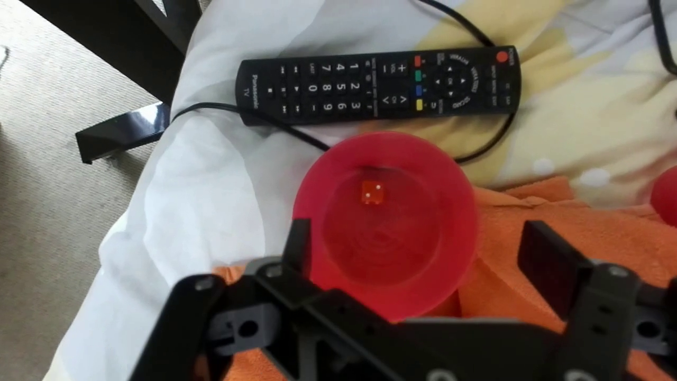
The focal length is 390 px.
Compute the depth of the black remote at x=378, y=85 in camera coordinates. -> Approximately 11.4 in
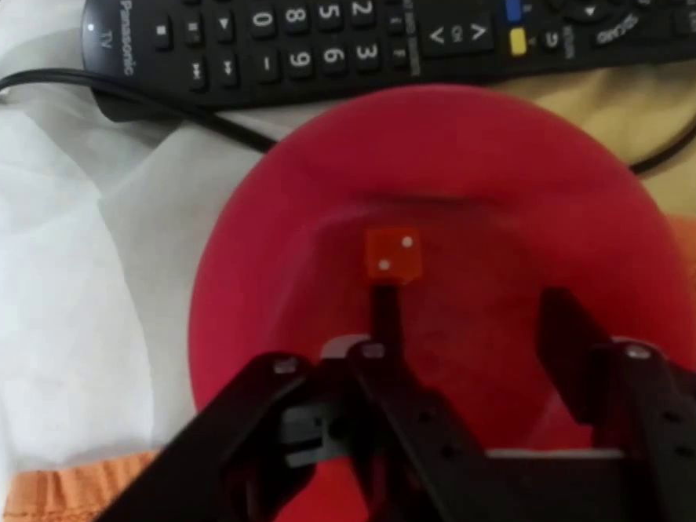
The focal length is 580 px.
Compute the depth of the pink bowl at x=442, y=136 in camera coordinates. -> Approximately 6.4 in
